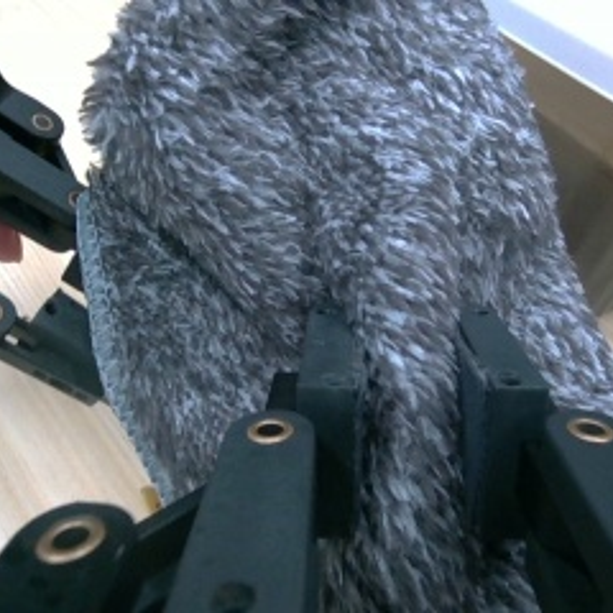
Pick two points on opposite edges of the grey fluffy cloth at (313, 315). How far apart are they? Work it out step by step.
Actual span ≈ 9.3 cm
Opposite edges: (118, 411), (553, 197)
Span in the image = √((553 − 118)² + (411 − 197)²) = 485 px
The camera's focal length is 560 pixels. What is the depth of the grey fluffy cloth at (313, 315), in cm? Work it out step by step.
Depth = focal length × actual span / span in the image = 560 × 9.3 / 485 = 10.7 cm
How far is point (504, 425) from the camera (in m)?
0.075
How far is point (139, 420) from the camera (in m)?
0.098
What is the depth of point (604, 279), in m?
0.232
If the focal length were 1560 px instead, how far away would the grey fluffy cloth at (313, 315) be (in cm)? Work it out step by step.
Depth = focal length × actual span / span in the image = 1560 × 9.3 / 485 = 29.9 cm
